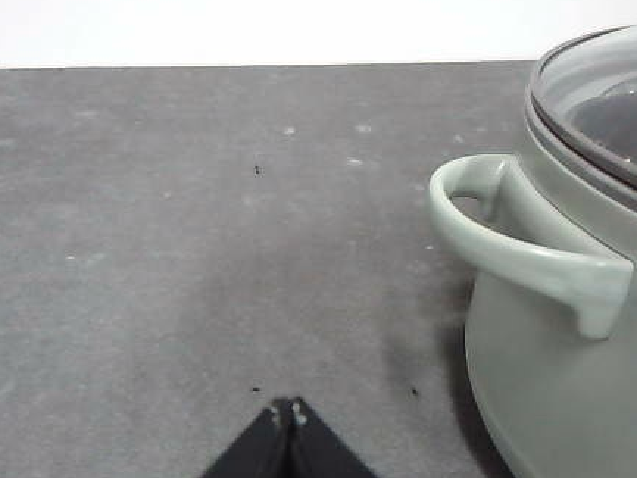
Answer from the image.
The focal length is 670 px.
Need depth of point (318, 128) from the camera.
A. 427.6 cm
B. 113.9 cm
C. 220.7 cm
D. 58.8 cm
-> D. 58.8 cm
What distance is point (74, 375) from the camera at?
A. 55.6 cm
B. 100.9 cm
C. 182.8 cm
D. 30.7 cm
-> D. 30.7 cm
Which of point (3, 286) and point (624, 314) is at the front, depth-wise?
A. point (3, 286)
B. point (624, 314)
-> B. point (624, 314)
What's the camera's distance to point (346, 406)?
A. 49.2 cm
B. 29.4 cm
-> B. 29.4 cm
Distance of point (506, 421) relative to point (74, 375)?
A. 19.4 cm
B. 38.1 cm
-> A. 19.4 cm
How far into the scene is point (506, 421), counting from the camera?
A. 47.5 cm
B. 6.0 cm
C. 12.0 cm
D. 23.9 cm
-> D. 23.9 cm
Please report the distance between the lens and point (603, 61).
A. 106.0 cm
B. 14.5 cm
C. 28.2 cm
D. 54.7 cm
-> C. 28.2 cm
